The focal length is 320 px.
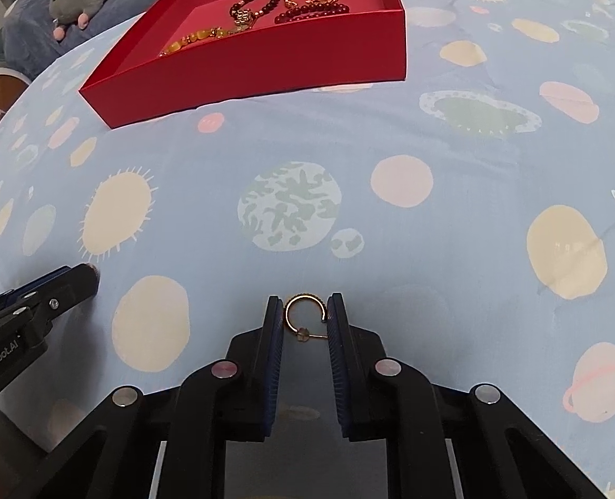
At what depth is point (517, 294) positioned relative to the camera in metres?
0.113

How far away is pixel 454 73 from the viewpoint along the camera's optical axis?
0.173m

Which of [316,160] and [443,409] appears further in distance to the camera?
[316,160]

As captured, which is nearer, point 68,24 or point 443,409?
point 443,409

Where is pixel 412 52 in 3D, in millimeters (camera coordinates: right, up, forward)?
(74, 137, 189)

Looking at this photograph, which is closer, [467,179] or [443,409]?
[443,409]

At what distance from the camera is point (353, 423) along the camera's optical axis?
69mm

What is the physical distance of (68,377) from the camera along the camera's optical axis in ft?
0.455

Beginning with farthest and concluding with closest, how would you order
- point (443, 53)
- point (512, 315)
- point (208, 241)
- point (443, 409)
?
1. point (443, 53)
2. point (208, 241)
3. point (512, 315)
4. point (443, 409)

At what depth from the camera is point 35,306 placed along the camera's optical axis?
0.350 feet

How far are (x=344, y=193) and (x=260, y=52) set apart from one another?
0.330 feet

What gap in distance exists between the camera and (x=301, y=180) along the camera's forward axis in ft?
0.523

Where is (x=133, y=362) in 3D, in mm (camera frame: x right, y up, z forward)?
(-84, -56, 136)

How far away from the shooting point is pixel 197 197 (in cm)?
17.1

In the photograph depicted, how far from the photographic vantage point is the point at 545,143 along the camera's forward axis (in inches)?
5.43

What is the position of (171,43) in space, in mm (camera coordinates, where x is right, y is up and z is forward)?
(-148, 220, 280)

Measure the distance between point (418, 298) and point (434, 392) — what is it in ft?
0.184

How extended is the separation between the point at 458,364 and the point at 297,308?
0.224 feet

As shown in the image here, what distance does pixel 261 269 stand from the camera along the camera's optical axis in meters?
0.143

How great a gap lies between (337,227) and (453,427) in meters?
0.097

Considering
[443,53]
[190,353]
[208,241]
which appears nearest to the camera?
[190,353]

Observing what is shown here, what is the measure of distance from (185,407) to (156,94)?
0.695 ft

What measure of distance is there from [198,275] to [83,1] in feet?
4.035
